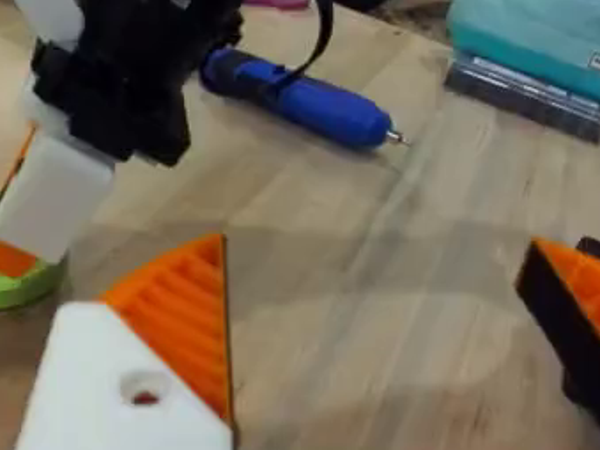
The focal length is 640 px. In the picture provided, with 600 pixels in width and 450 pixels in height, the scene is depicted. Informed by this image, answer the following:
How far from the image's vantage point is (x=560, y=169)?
701mm

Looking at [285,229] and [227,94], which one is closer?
[285,229]

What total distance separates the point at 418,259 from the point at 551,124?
37.4cm

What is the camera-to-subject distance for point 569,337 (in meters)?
0.160

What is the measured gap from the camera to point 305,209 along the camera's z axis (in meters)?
0.513

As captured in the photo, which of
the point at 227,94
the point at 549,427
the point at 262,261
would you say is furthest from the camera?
the point at 227,94

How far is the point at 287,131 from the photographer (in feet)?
1.996

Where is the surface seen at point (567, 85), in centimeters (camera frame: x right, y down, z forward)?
(31.1, -16.3, 80.0)

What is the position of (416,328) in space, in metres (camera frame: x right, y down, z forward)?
(0.076, 0.069, 0.437)

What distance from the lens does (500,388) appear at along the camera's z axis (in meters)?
0.413

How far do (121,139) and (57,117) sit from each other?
0.094 ft

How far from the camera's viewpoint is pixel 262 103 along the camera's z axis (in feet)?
2.044

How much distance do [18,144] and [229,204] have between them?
0.169 m

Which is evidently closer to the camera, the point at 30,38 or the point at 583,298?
the point at 583,298

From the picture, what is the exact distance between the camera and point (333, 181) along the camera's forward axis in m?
0.560

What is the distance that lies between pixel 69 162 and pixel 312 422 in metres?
0.190

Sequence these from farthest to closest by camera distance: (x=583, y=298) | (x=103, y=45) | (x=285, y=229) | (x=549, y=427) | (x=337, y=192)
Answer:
(x=337, y=192) > (x=285, y=229) > (x=549, y=427) > (x=103, y=45) > (x=583, y=298)

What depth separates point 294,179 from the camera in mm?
545

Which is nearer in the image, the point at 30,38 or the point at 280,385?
the point at 280,385

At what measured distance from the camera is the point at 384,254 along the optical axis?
1.620ft

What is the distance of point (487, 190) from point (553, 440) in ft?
0.912

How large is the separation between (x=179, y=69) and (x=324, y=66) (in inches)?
20.70

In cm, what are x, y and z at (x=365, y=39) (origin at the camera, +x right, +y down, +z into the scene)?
(8.5, -24.5, 87.2)
